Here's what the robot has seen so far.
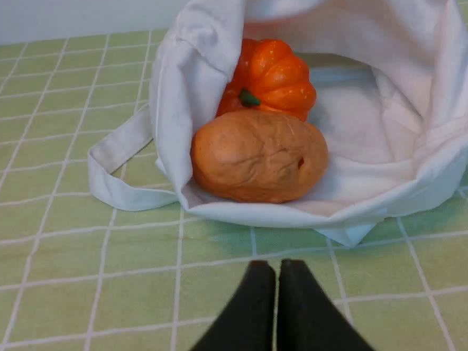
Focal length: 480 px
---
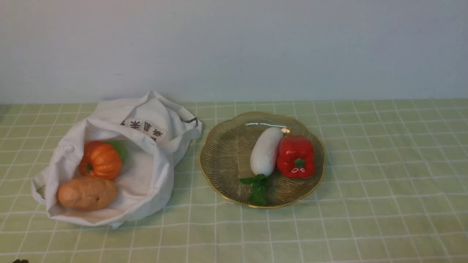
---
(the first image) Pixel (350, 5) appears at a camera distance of 31.6 centimeters.
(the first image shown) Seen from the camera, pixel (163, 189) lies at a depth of 33.4 centimeters.
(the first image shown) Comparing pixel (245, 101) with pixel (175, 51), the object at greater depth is pixel (245, 101).
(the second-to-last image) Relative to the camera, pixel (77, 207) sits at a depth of 33.0 centimeters.
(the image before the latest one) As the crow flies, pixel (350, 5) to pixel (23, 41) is 37.3 centimeters.
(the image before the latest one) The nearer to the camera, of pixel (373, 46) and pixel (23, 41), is pixel (373, 46).
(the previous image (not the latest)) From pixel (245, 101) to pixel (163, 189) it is 8.3 centimeters.
